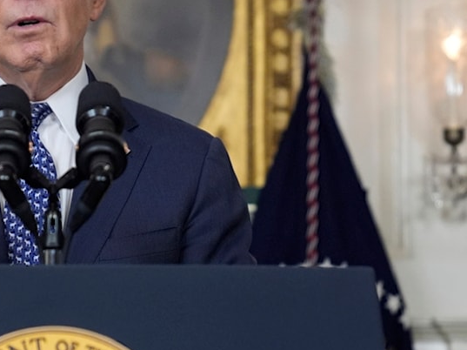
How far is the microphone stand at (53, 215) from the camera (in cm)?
329.9
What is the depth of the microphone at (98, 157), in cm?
328.1
